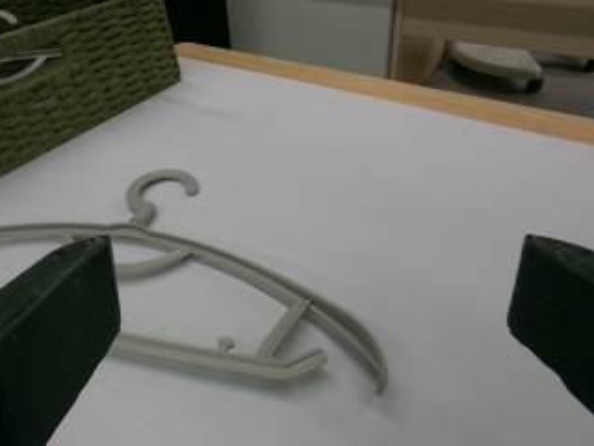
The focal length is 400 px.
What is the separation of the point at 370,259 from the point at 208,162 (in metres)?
0.195

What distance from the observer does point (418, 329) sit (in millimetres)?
249

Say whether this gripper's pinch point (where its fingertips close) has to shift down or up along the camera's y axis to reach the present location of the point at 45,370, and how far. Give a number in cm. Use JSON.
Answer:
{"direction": "down", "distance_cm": 1.8}

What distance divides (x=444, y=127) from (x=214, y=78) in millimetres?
312

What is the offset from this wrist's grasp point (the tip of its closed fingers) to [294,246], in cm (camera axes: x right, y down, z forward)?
(-0.5, 1.1, 19.5)

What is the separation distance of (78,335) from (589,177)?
401mm

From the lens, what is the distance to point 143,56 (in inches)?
19.39

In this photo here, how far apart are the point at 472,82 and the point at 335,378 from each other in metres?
1.870

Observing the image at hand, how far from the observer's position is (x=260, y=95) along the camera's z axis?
1.646 feet

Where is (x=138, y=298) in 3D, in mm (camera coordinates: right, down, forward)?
(-111, 53, 277)

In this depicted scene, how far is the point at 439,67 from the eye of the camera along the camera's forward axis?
76.31 inches

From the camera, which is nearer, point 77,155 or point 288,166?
point 288,166

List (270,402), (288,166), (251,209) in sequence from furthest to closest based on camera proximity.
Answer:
(288,166) > (251,209) > (270,402)

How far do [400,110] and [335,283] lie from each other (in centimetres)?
25.4

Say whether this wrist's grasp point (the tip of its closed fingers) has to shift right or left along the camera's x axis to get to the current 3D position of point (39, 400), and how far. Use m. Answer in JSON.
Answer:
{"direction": "left", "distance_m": 0.044}

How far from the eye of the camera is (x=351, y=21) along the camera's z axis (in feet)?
4.825

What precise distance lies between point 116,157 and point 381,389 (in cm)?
34.7

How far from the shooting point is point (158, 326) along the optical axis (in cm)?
25.9

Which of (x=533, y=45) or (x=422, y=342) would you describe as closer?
(x=422, y=342)

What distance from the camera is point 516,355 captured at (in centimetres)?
23.4

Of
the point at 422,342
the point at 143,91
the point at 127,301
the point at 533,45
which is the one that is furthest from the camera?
the point at 533,45

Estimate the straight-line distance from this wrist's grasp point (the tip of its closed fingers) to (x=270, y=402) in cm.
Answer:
14.2

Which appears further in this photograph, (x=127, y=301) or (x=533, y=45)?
(x=533, y=45)

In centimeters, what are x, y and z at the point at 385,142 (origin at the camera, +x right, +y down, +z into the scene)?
(8.7, -8.0, 40.5)

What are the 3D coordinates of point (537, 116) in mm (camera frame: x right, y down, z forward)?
(254, -113, 438)

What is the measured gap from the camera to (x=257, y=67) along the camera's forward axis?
1.932ft

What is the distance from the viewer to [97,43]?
44.0 cm
